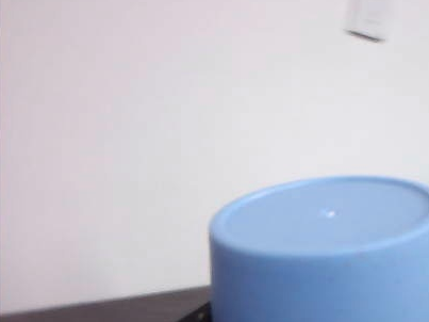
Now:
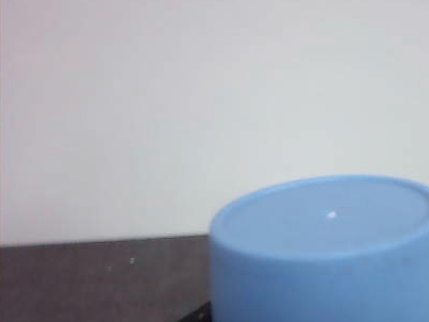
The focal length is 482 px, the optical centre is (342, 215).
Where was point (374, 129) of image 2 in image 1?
[188, 206]
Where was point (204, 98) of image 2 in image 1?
[15, 179]
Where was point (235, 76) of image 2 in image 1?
[51, 159]
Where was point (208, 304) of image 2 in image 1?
on the gripper
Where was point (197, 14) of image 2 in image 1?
[13, 102]
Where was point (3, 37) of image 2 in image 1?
out of view
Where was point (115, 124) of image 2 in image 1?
out of view
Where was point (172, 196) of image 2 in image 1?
out of view
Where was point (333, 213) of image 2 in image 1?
moved
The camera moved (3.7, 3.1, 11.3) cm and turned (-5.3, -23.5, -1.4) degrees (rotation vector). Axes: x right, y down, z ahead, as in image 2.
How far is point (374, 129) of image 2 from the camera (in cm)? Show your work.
In image 1: (188, 206)
Lens distortion: small
Without the rotation = (188, 206) rotated by (5.3, 23.5, 1.4) degrees = (391, 161)
Disparity in y = 161 - 129 = 32 px
Pixels from centre = 161 - 215 = -54 px
Depth = (focal length * move down - pixels from centre * move ahead) / disparity = (482 * 3.1 - (-54) * 11.3) / 32 = (1494.2 - (-610.2)) / 32 = 2104.4 / 32 = 65.8 cm
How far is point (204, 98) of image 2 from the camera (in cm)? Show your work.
In image 1: (15, 179)
Lens distortion: small
Without the rotation = (15, 179) rotated by (5.3, 23.5, 1.4) degrees = (251, 138)
Disparity in x = 251 - 204 = 47 px
Pixels from centre = 251 - 342 = -91 px
Depth = (focal length * move right - pixels from centre * move ahead) / disparity = (482 * 3.7 - (-91) * 11.3) / 47 = (1783.4 - (-1028.3)) / 47 = 2811.7 / 47 = 59.8 cm
